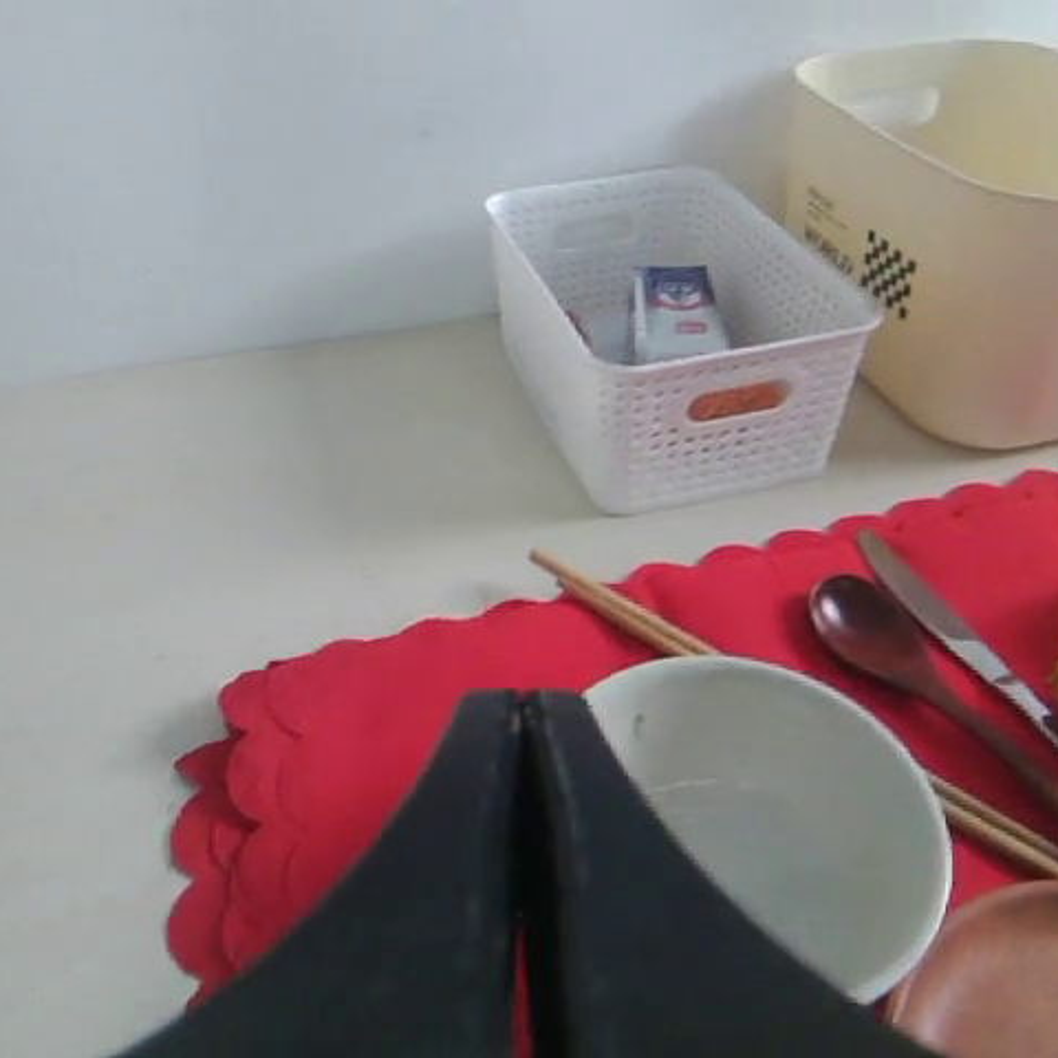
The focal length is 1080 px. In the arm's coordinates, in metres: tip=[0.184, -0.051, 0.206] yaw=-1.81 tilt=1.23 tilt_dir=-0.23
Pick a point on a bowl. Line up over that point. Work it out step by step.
Bowl: pixel (810, 814)
Going straight down, the gripper lands: below the picture
Error right in the picture ≈ 0.095 m
Error up in the picture ≈ 0.144 m
Picture right, in the arm's axes = (cos(yaw), sin(yaw)) = (cos(-1.81), sin(-1.81)) = (-0.237, -0.972)
Picture up, in the arm's axes = (-sin(yaw), cos(yaw)) = (0.972, -0.237)
Move = error right × picture right + error up × picture up = 0.095 × (-0.237, -0.972) + 0.144 × (0.972, -0.237) = (0.117, -0.126) m
Goal = tip + move = (0.184, -0.051) + (0.117, -0.126) = (0.301, -0.177) m
Length of the move = √(0.117² + (-0.126)²) = 0.172 m
Lined up already (within 0.02 m)? 0.172 ≥ 0.02, so no
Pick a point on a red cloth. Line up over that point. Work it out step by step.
Red cloth: pixel (338, 726)
Going straight down, the gripper lands: below the picture
Error right in the picture ≈ -0.076 m
Error up in the picture ≈ 0.192 m
Picture right, in the arm's axes = (cos(yaw), sin(yaw)) = (cos(-1.81), sin(-1.81)) = (-0.237, -0.972)
Picture up, in the arm's axes = (-sin(yaw), cos(yaw)) = (0.972, -0.237)
Move = error right × picture right + error up × picture up = -0.076 × (-0.237, -0.972) + 0.192 × (0.972, -0.237) = (0.205, 0.028) m
Goal = tip + move = (0.184, -0.051) + (0.205, 0.028) = (0.389, -0.023) m
Length of the move = √(0.205² + 0.028²) = 0.207 m
Lined up already (within 0.02 m)? 0.207 ≥ 0.02, so no
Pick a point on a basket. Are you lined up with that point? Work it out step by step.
Basket: pixel (706, 428)
Going straight down, the gripper lands: below the picture
Error right in the picture ≈ 0.085 m
Error up in the picture ≈ 0.340 m
Picture right, in the arm's axes = (cos(yaw), sin(yaw)) = (cos(-1.81), sin(-1.81)) = (-0.237, -0.972)
Picture up, in the arm's axes = (-sin(yaw), cos(yaw)) = (0.972, -0.237)
Move = error right × picture right + error up × picture up = 0.085 × (-0.237, -0.972) + 0.340 × (0.972, -0.237) = (0.310, -0.163) m
Goal = tip + move = (0.184, -0.051) + (0.310, -0.163) = (0.494, -0.214) m
Length of the move = √(0.310² + (-0.163)²) = 0.350 m
Lined up (within 0.02 m)? 0.350 ≥ 0.02, so no
